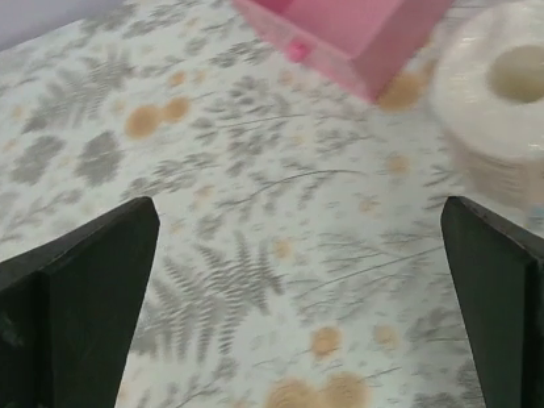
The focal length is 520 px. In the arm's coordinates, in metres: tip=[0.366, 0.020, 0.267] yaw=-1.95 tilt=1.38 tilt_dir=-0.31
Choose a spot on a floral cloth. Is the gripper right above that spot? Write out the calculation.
Floral cloth: pixel (301, 327)
Going straight down, the gripper lands at: (435, 332)
Offset right in the picture ≈ -0.100 m
Offset up in the picture ≈ 0.010 m
Picture right, in the arm's axes = (cos(yaw), sin(yaw)) = (cos(-1.95), sin(-1.95)) = (-0.370, -0.929)
Picture up, in the arm's axes = (-sin(yaw), cos(yaw)) = (0.929, -0.370)
Move = offset right × picture right + offset up × picture up = -0.100 × (-0.370, -0.929) + 0.010 × (0.929, -0.370) = (0.046, 0.089) m
Target = tip + move = (0.366, 0.020) + (0.046, 0.089) = (0.412, 0.109) m
Distance to move = √(0.046² + 0.089²) = 0.100 m
Lined up (within 0.02 m)? 0.100 ≥ 0.02, so no
